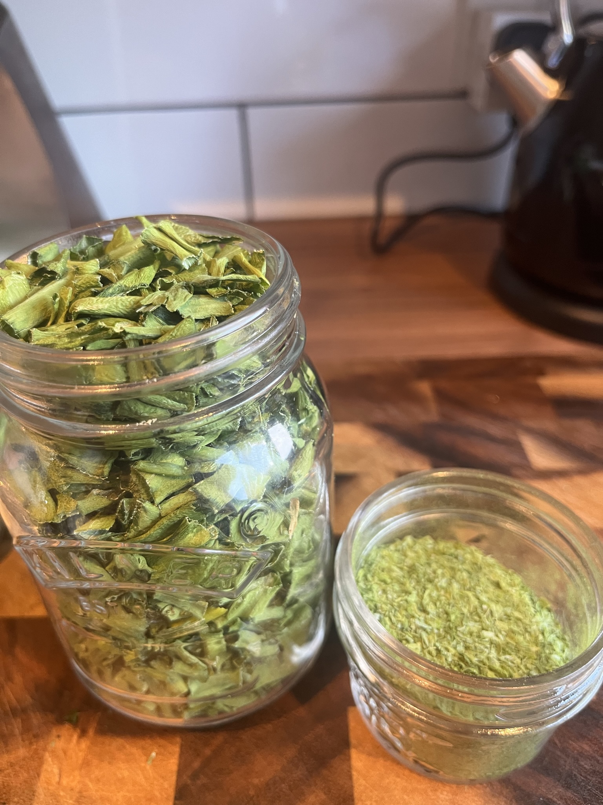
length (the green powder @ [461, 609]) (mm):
58
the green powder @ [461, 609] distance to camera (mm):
223
